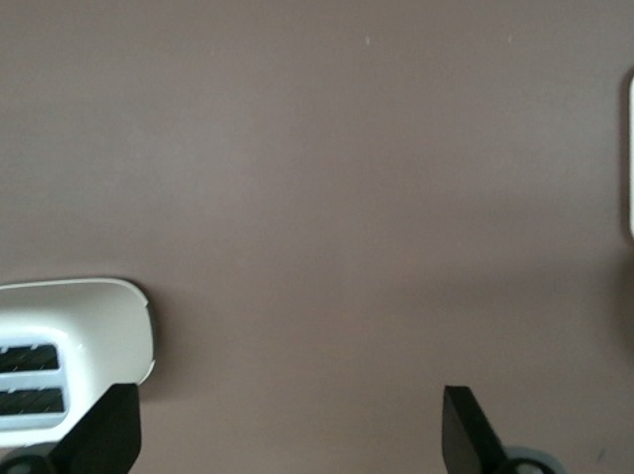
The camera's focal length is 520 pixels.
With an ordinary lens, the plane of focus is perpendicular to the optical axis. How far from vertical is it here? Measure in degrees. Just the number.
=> 84
